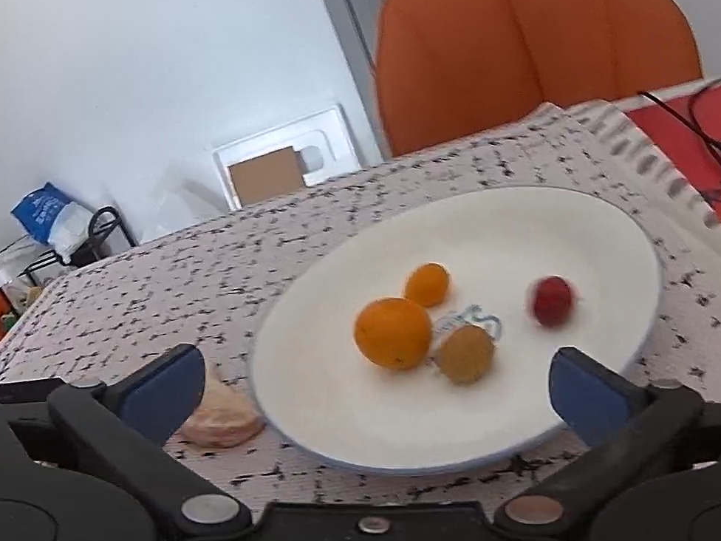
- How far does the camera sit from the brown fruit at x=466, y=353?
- The camera sees the brown fruit at x=466, y=353 at a depth of 245 mm.
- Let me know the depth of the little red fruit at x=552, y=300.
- Along the camera's viewing axis, the little red fruit at x=552, y=300 is 252 mm out.
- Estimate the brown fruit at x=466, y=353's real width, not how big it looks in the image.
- The real width of the brown fruit at x=466, y=353 is roughly 28 mm.
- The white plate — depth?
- Judging by eye, the white plate is 262 mm from the camera.
